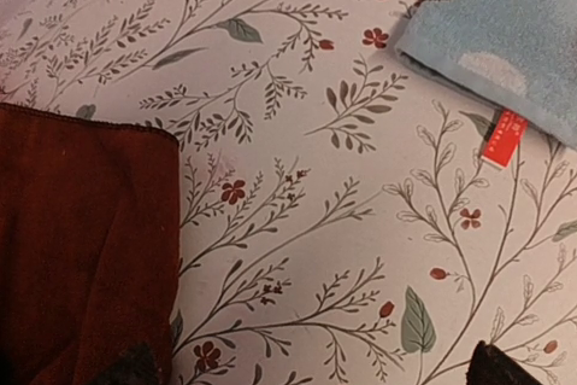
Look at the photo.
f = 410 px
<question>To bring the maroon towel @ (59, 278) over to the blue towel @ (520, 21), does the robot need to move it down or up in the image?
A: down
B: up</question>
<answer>B</answer>
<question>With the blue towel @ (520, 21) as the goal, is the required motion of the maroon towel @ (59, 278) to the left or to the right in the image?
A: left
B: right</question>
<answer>B</answer>
